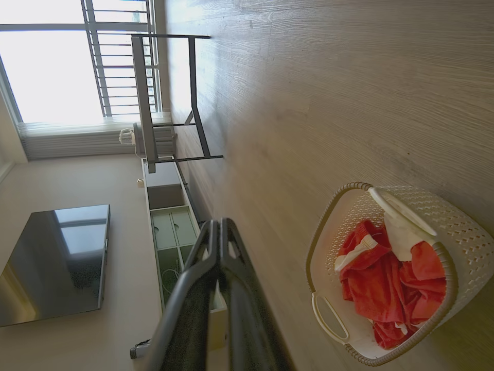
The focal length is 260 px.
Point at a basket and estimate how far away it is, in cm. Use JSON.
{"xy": [463, 245], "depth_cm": 31.9}
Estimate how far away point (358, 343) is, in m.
0.477
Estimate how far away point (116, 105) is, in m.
3.693
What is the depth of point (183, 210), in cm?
204.3
